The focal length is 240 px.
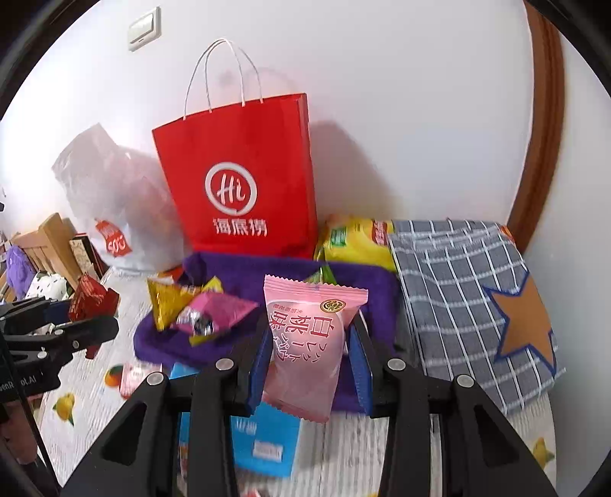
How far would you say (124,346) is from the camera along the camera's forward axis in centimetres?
28.2

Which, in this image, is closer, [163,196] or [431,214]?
[163,196]

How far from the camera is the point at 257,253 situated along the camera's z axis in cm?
38.5

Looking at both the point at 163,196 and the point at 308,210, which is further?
the point at 163,196

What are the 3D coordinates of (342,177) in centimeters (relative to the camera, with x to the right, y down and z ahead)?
(5.9, -15.1, 41.2)

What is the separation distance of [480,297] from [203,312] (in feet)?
1.310

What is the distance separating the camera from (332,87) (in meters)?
0.308

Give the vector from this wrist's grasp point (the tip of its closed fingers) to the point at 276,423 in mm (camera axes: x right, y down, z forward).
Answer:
(-32, 110, 44)

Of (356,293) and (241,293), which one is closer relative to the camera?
(356,293)

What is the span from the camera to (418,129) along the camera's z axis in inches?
13.17

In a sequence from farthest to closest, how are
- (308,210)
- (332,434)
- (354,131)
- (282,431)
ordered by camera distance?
(354,131) → (308,210) → (332,434) → (282,431)

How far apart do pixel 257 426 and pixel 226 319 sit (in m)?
0.148

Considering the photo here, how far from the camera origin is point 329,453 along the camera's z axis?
0.189 meters

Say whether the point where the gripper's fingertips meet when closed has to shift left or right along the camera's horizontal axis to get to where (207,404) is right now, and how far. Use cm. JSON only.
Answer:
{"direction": "left", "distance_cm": 3.2}

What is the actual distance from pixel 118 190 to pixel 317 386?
16.12 inches

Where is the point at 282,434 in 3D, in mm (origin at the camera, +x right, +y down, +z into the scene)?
(-25, 154, 165)

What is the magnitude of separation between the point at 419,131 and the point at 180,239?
48.6cm

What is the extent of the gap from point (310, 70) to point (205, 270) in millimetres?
392

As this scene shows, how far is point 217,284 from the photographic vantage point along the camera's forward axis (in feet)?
1.111

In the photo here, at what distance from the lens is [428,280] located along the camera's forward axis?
12.18 inches

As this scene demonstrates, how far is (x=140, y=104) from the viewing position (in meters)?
0.313

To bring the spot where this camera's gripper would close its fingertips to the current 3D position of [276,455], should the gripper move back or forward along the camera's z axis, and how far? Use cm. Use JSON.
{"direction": "forward", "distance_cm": 2.1}

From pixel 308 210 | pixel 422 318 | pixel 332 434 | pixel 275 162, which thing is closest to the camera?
pixel 332 434

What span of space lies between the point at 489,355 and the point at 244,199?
41.1 cm

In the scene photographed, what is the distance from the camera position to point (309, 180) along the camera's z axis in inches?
12.77

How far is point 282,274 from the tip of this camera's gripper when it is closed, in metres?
0.256

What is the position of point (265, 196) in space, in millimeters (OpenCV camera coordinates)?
(-62, -88, 313)
